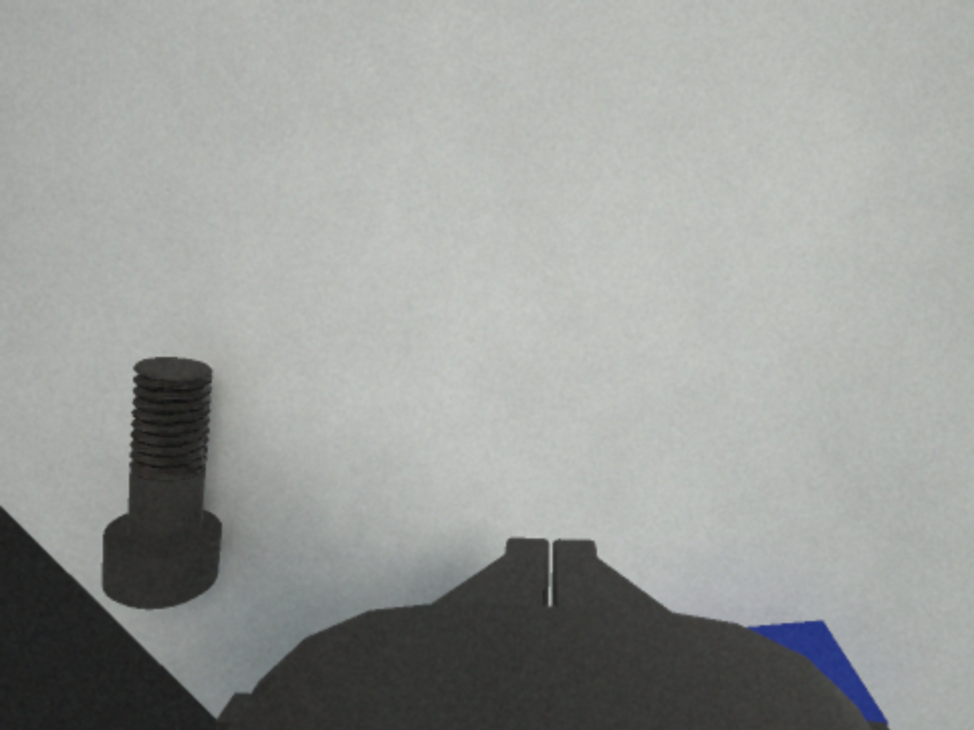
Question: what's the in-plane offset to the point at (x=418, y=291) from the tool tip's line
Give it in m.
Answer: Left by 0.039 meters, up by 0.052 meters.

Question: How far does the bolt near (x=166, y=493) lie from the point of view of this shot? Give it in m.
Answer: 0.168 meters.

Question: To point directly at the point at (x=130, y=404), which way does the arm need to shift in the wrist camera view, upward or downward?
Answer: Up.

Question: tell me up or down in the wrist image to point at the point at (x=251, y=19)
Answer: Up.

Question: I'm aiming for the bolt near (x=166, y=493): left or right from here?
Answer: Left.

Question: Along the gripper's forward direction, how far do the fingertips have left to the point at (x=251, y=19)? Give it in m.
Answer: 0.058 meters.

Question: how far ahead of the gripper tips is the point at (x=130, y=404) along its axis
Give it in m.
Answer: 0.057 meters.

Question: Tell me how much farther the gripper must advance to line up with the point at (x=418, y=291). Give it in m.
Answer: 0.054 meters.

